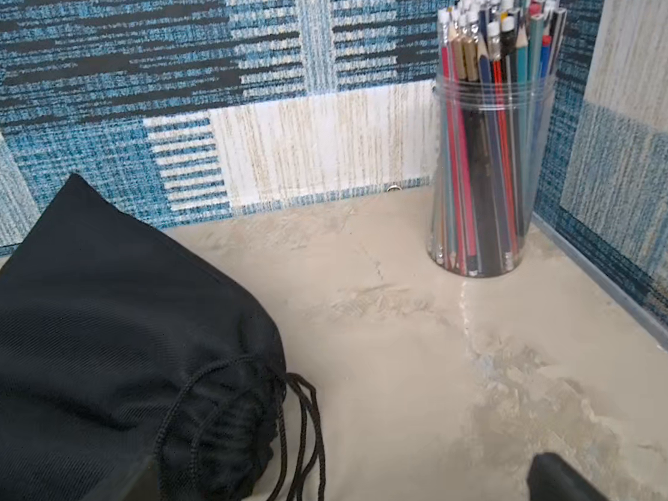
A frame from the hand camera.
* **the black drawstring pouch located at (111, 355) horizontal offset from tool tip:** left 12.6 cm
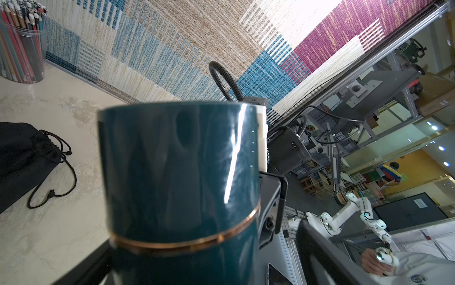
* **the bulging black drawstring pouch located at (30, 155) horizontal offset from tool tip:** left 36.5 cm
